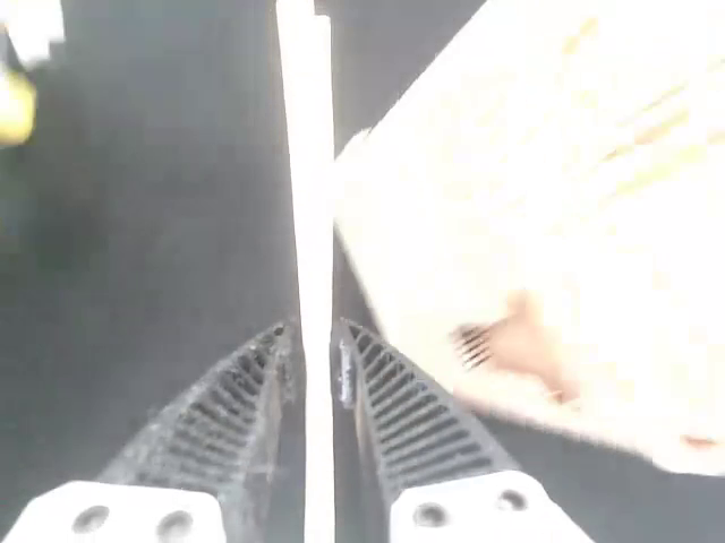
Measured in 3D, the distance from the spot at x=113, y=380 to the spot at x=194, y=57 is 16.0 centimetres.
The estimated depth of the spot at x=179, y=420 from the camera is 9.2 centimetres.
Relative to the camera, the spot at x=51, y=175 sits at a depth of 23.2 centimetres.
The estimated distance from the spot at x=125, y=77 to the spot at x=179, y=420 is 20.7 centimetres.
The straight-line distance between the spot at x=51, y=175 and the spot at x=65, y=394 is 9.8 centimetres.
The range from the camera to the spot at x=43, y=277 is 22.8 centimetres.
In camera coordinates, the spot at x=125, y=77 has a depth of 24.5 centimetres.
